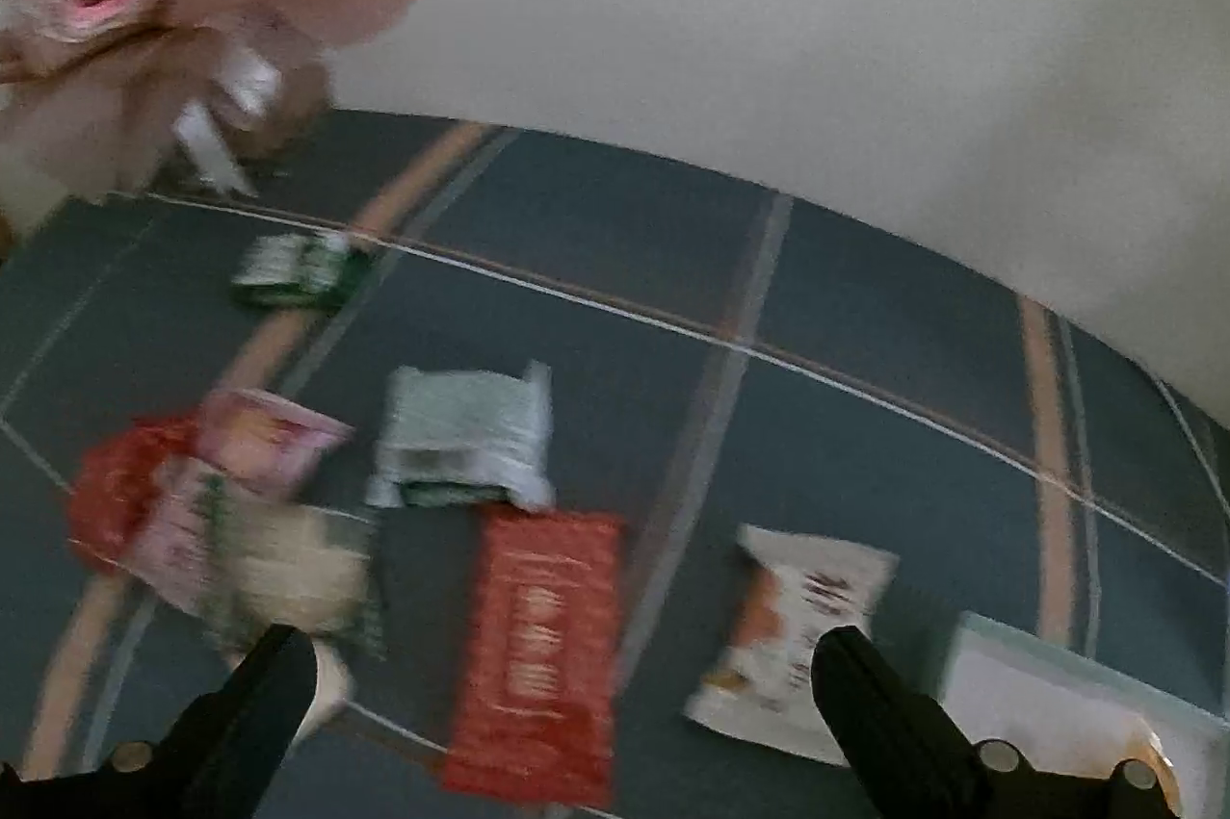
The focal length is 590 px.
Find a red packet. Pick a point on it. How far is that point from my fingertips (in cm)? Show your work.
Where the fingertips would meet: pixel (557, 617), depth ≈ 13.1 cm
Red packet: pixel (533, 719), depth ≈ 20.1 cm
Forward = object depth - fingertip depth = 20.1 - 13.1 = 7.0 cm
Right of the fingertips ≈ -0.9 cm
Down from the fingertips ≈ 5.8 cm
Straight-line distance = sqrt(forward^2 + right^2 + down^2) = sqrt(7.0^2 + (-0.9)^2 + 5.8^2) = 9.1 cm
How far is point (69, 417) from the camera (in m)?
0.27
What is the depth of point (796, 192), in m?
0.36
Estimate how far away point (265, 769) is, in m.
0.08
